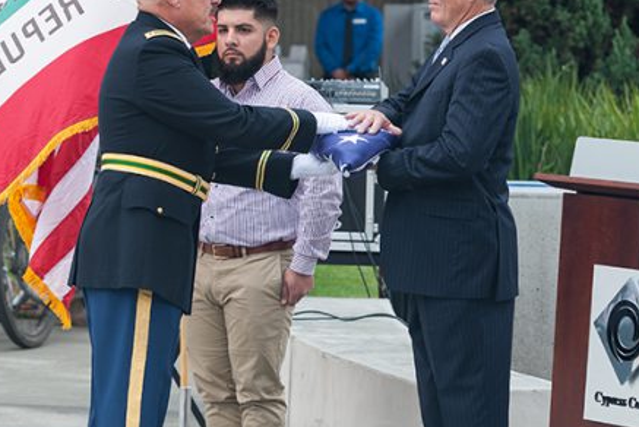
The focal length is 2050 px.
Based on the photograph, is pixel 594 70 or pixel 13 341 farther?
pixel 594 70

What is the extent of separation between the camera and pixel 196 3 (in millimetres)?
6438

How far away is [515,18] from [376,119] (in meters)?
12.1

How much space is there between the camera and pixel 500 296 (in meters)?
6.34

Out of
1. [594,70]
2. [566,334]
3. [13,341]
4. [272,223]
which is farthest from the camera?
[594,70]

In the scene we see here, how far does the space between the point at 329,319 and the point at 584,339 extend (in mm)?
3316

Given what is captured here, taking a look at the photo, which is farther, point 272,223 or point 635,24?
point 635,24

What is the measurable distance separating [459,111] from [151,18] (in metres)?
1.02

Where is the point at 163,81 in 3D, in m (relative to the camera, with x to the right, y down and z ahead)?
(-0.48, -0.40, 6.26)

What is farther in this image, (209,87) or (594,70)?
(594,70)

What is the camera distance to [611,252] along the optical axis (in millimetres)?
5388

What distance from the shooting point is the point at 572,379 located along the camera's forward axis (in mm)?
5488

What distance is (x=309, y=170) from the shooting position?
6.50 m

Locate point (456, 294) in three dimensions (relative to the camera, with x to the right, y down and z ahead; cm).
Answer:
(42, 25, 629)

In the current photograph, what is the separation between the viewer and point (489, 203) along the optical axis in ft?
20.8

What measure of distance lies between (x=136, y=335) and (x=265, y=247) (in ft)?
3.07

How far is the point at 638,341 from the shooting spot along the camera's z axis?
5.26 m

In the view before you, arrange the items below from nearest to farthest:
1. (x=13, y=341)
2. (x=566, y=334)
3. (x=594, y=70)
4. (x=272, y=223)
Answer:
(x=566, y=334) < (x=272, y=223) < (x=13, y=341) < (x=594, y=70)

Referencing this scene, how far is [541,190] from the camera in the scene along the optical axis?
9.69m

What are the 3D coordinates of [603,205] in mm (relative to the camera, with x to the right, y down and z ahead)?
(752, -21, 5420)

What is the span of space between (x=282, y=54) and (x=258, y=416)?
16192 millimetres

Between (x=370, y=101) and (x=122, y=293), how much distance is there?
5.05 metres

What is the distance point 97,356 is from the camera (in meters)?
6.39
